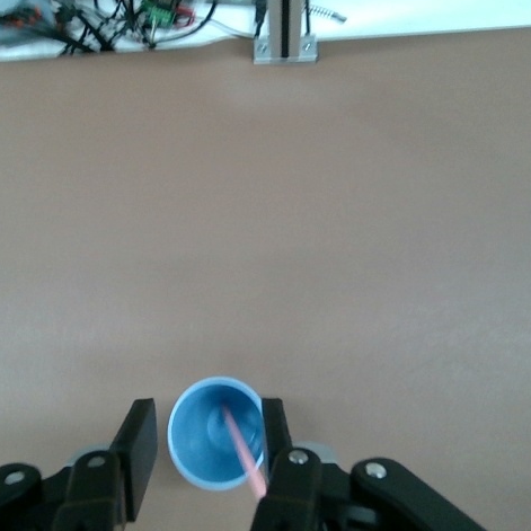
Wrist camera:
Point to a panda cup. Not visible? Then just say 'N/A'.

N/A

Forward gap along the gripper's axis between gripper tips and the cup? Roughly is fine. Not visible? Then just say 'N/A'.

The cup: 8 inches.

